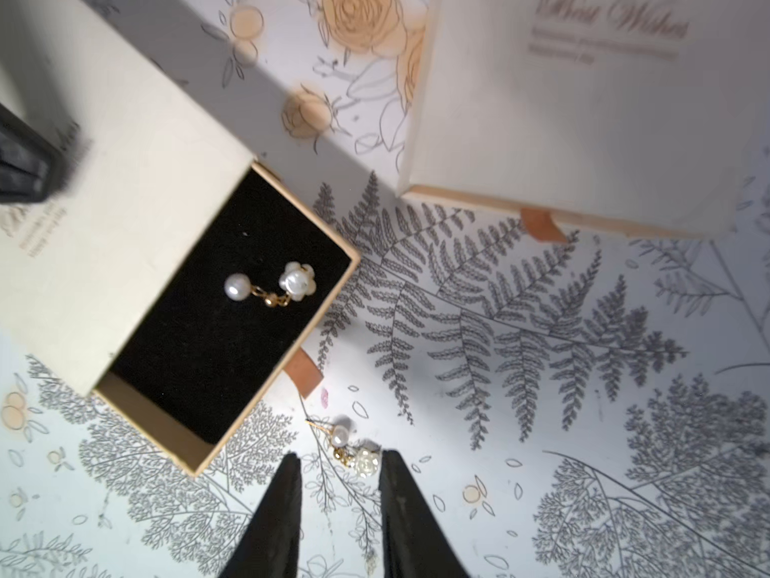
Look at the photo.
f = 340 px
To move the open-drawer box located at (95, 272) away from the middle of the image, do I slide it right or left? left
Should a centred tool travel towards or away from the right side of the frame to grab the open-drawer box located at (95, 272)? away from
